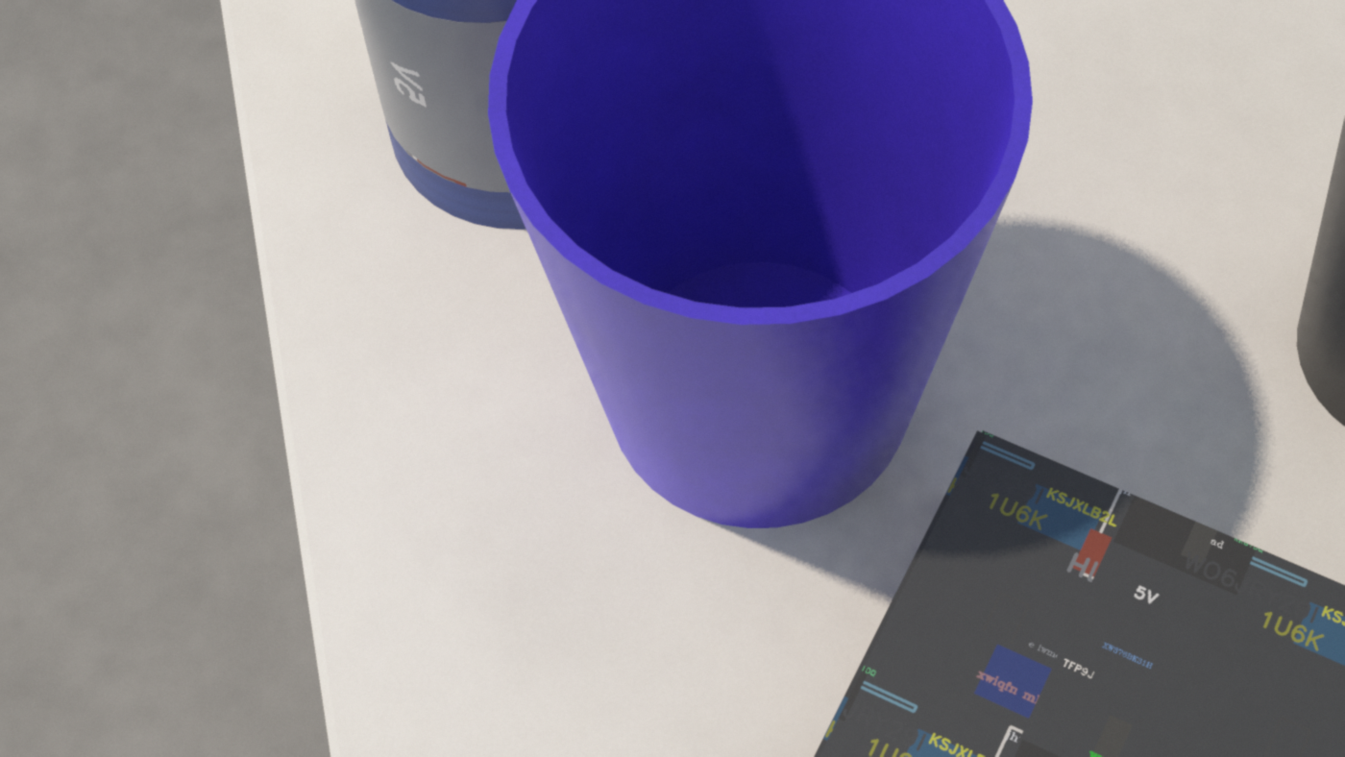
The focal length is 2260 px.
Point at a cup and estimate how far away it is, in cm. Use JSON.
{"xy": [760, 213], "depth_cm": 46.9}
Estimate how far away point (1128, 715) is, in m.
0.400
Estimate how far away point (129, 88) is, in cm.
125.7
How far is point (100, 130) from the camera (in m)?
1.244
